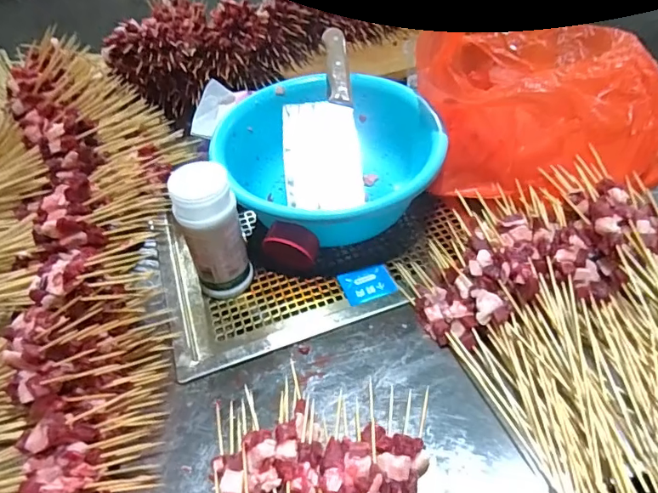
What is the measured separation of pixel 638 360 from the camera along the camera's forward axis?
1.396 ft

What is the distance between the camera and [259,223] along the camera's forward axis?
65.8cm

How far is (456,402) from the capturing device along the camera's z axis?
447 millimetres

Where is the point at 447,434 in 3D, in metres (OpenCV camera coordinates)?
(0.107, 0.170, 0.430)

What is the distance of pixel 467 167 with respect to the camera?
24.43 inches

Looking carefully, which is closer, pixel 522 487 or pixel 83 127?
pixel 522 487

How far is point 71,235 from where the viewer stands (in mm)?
456

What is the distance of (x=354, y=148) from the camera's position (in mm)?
677

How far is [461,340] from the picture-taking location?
1.566 ft

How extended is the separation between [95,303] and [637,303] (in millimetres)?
508

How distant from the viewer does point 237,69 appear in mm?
814

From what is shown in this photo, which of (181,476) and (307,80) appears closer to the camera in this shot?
(181,476)

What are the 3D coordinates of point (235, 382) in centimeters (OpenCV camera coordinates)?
(-9.5, 13.8, 48.3)

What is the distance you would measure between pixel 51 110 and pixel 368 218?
39.9 cm

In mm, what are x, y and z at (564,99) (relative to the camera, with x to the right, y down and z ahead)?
(246, -153, 496)

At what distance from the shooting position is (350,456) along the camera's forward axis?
0.407 m

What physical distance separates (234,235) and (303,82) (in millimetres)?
292

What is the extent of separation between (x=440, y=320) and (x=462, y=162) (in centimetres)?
24.3

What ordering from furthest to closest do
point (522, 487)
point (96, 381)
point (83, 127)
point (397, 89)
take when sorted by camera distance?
point (397, 89) → point (83, 127) → point (96, 381) → point (522, 487)

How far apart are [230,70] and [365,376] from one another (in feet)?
1.909

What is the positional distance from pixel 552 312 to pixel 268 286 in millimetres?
316

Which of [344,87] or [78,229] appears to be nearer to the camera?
[78,229]

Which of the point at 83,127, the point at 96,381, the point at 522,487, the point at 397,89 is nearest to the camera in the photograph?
the point at 522,487
